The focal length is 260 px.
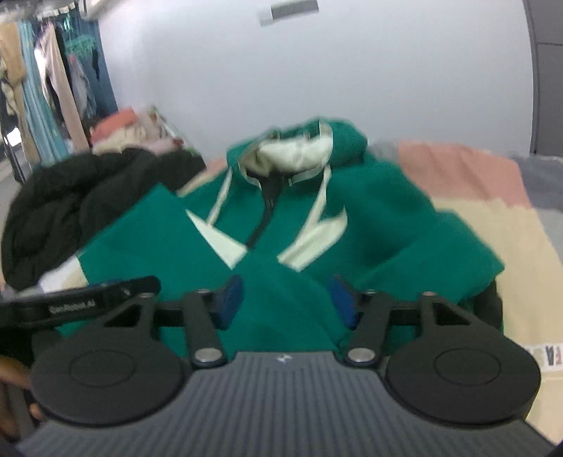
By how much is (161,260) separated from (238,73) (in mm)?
1448

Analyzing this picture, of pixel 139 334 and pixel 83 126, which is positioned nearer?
pixel 139 334

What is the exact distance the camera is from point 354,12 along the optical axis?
0.978m

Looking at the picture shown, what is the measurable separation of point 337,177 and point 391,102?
119.8cm

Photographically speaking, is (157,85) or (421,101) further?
(157,85)

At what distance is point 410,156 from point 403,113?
99.9cm

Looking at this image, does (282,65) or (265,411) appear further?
(282,65)

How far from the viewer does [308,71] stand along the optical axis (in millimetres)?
1247

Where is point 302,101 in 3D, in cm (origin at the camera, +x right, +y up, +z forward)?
(8.6, 67.2, 135.3)

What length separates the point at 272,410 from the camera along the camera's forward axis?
41mm

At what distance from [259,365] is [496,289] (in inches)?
9.62

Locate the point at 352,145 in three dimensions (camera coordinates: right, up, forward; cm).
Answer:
(9.8, 11.3, 37.0)

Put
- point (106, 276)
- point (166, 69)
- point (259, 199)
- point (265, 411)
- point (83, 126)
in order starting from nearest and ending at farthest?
1. point (265, 411)
2. point (106, 276)
3. point (259, 199)
4. point (83, 126)
5. point (166, 69)

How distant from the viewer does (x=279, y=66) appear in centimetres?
128.3

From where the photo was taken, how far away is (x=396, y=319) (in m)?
0.084

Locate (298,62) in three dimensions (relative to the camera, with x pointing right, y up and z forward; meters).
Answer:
(0.063, 0.866, 1.233)

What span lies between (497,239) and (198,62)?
177.2 cm

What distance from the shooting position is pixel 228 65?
136.1 centimetres

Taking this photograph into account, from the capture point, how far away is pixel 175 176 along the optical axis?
0.529 meters

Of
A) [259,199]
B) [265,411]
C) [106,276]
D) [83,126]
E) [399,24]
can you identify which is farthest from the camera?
[83,126]

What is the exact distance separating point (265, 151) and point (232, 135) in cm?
135.0

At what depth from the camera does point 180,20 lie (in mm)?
1245

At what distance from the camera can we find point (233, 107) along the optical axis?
4.966 feet
